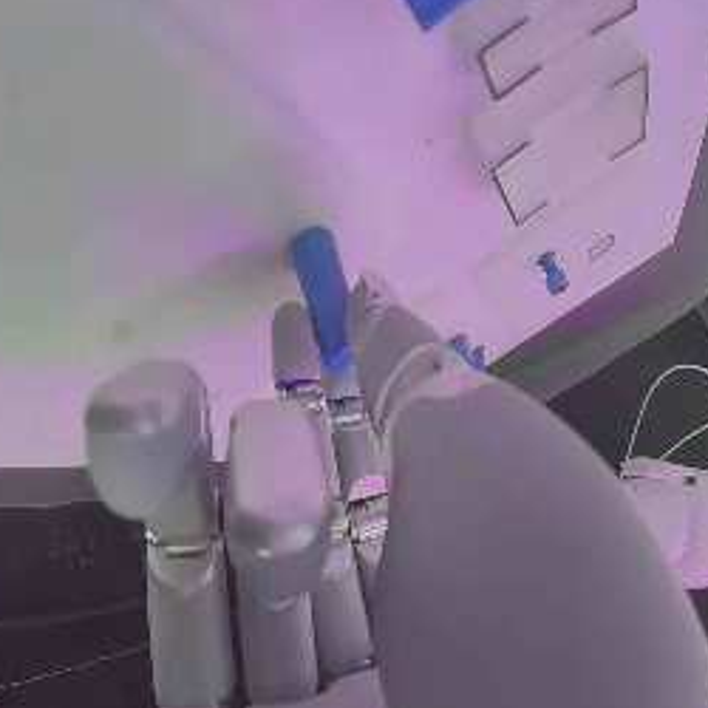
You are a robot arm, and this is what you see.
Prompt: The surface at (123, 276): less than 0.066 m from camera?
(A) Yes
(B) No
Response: B

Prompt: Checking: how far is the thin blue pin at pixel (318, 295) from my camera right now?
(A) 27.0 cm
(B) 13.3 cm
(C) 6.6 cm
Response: B

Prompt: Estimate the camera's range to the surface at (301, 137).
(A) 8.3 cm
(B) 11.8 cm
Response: B

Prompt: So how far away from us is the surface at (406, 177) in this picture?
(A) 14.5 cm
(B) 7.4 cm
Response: A

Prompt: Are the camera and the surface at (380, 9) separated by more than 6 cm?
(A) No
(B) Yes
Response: B

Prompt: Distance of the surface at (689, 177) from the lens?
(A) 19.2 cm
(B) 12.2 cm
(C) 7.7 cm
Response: A

